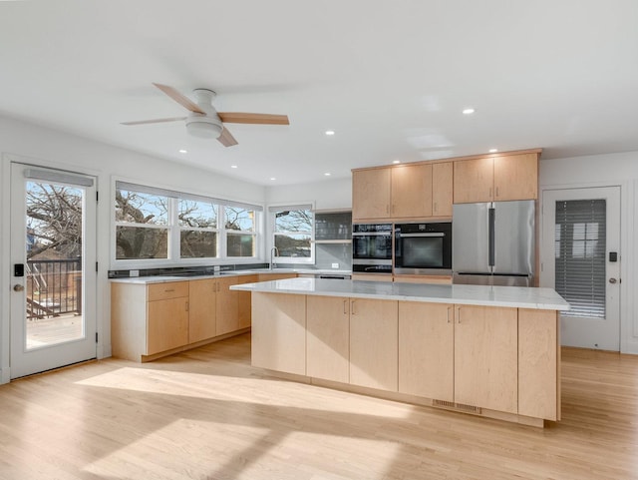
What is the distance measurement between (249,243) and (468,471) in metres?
5.25

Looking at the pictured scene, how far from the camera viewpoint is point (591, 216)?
15.5 feet

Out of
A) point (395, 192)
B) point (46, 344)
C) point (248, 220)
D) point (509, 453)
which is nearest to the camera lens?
point (509, 453)

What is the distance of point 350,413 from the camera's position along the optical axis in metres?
2.78

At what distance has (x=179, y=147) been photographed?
4.29m

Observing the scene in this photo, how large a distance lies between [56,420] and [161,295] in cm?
168

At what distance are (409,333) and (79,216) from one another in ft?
11.8

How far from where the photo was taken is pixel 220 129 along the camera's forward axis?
2.76 meters

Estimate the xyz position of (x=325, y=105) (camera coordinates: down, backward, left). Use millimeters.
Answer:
(-1097, -3031, -53)

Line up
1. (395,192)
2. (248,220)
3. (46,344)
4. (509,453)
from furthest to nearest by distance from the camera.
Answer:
1. (248,220)
2. (395,192)
3. (46,344)
4. (509,453)

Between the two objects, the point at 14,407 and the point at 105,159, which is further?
the point at 105,159

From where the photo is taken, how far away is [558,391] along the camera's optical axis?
8.16 ft

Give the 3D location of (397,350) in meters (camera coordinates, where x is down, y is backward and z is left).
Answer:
(0.88, -2.96, -0.62)

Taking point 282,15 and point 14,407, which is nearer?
point 282,15

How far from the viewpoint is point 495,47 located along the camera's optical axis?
215cm

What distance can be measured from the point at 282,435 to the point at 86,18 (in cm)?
265

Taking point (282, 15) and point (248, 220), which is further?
point (248, 220)

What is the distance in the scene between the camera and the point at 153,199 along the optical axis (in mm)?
4914

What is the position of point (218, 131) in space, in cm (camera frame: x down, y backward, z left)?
(-80, -274, 74)

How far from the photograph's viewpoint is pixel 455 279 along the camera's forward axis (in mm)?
4691

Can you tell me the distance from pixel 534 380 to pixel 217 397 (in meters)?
2.39

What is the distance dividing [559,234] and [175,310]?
4.92 m

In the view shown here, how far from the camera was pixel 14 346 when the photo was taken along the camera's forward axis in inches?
135
